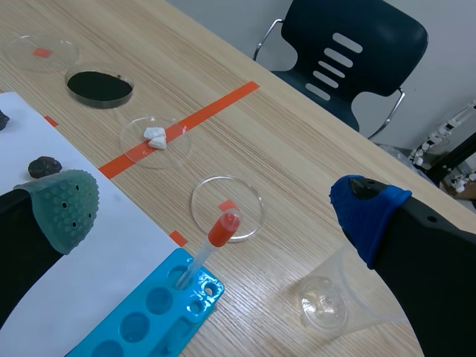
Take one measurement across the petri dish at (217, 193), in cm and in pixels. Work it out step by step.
Actual size ≈ 9.2 cm
Edge pixels: (192, 196), (264, 220)
Apparent size = sqrt((264 - 192)^2 + (220 - 196)^2) = 76 px
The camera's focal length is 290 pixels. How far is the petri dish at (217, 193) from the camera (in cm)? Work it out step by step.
Distance = focal length * actual size / apparent size = 290 * 9.2 / 76 = 35.1 cm
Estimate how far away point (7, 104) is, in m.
0.346
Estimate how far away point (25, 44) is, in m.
0.418
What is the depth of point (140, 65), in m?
0.468
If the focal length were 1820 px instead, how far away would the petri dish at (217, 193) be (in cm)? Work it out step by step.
Distance = focal length * actual size / apparent size = 1820 * 9.2 / 76 = 220.3 cm
